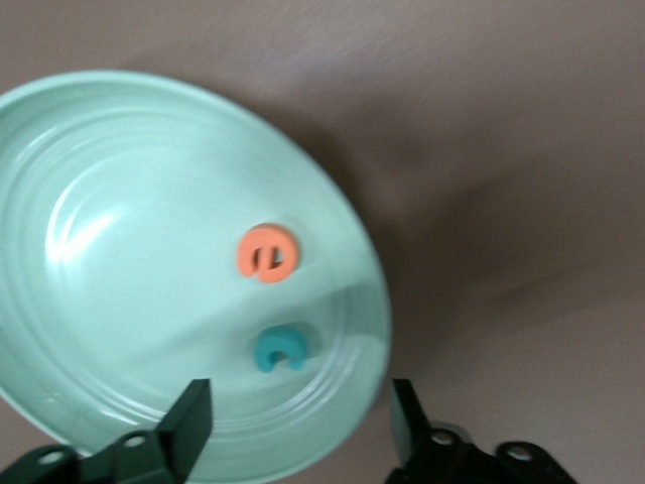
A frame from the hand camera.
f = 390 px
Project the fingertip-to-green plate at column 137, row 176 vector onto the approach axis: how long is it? 0.7 cm
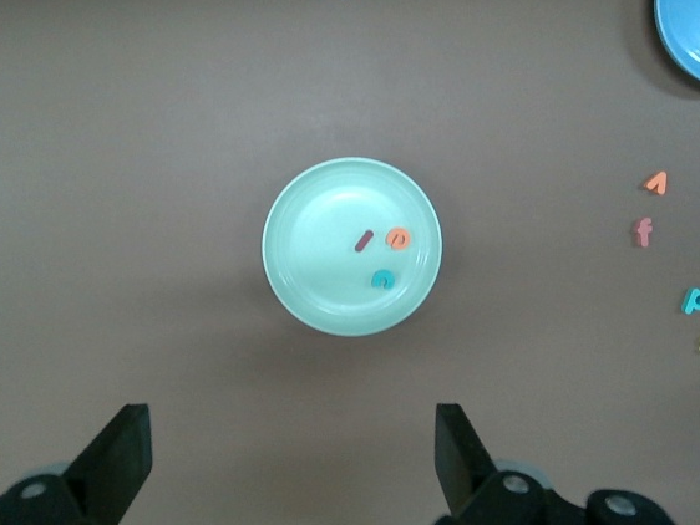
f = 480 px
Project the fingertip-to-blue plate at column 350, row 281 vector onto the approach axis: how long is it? 39.0 cm
